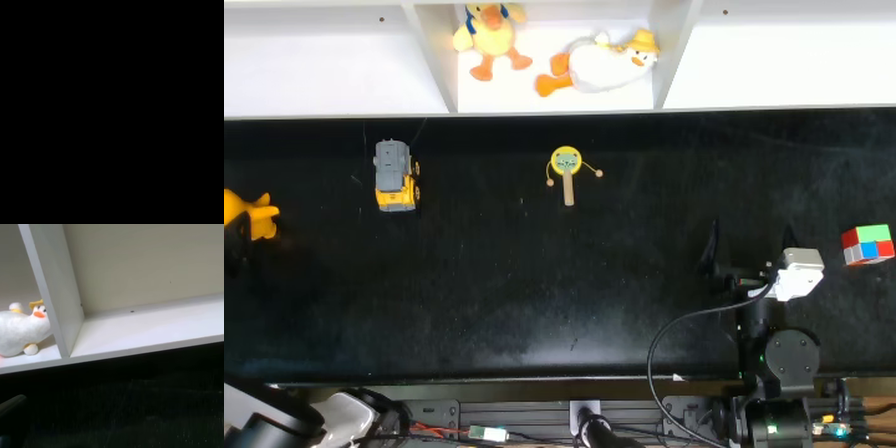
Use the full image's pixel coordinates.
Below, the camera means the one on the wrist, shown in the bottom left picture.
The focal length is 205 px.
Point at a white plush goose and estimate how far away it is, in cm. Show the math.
Location: (17, 332)
Opposite edges: (0, 311), (7, 356)
Size in the image = √((7 - 0)² + (356 - 311)²) = 46 px
True size ≈ 7.6 cm
Depth = focal length · true size / size in the image = 205 · 7.6 / 46 = 33.9 cm
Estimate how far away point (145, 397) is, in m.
0.339
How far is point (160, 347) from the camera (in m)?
0.320
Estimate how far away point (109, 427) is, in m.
0.300
